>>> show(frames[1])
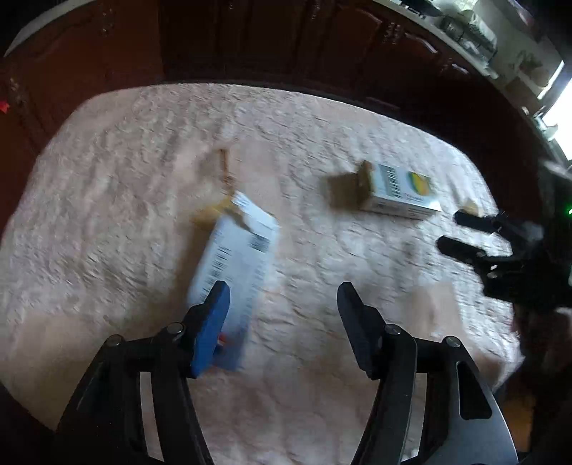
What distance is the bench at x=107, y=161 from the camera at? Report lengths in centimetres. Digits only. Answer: 18.8
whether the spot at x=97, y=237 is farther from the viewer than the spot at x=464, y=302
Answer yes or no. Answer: No.
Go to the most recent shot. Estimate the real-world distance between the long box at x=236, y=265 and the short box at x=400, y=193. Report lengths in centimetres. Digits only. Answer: 17.9
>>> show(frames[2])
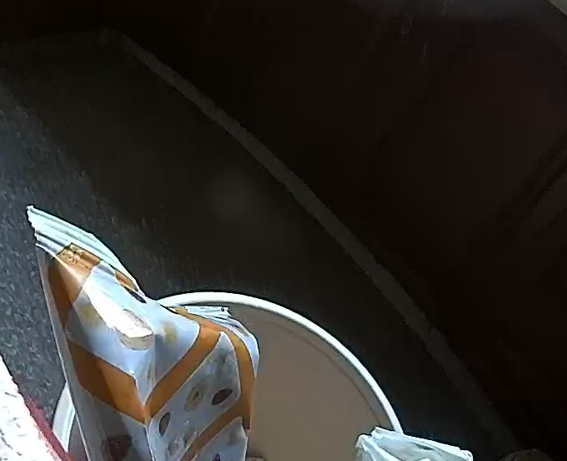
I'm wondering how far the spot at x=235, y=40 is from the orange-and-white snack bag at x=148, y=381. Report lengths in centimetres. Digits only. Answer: 126.4
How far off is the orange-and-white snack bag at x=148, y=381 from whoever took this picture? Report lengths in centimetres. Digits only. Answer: 9.4
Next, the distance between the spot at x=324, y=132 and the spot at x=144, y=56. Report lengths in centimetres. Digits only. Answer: 63.0
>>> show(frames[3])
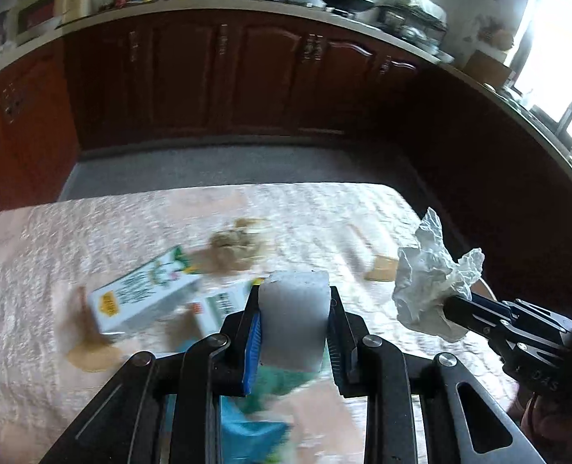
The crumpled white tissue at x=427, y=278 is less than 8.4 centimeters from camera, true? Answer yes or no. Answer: No.
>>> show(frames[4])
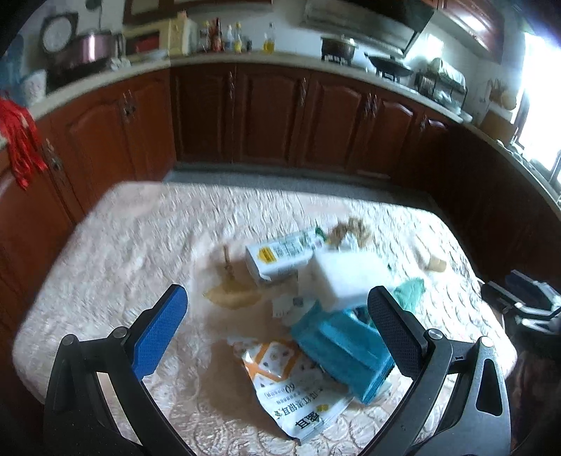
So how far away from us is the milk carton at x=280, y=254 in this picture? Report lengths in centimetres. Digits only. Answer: 27.6
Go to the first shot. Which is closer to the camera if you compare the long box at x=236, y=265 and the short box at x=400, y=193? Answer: long box
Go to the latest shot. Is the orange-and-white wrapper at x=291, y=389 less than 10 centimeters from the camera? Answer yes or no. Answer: No.
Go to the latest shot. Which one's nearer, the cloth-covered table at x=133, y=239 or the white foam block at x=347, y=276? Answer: white foam block
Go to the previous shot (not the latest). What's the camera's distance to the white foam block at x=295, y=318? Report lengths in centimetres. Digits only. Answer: 9.7
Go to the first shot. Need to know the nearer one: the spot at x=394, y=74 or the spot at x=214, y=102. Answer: spot at x=214, y=102
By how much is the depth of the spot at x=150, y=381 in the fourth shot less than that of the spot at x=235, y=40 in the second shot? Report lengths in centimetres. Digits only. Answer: 108.4
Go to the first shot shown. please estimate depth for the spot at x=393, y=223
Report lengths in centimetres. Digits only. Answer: 22.3
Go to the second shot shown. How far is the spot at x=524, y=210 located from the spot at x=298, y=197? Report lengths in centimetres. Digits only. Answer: 56.0
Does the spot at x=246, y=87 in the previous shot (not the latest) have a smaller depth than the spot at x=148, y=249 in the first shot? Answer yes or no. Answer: No.
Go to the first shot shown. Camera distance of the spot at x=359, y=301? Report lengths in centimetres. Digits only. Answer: 9.8
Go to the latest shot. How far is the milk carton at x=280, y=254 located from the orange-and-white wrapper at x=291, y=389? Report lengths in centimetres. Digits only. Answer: 16.4
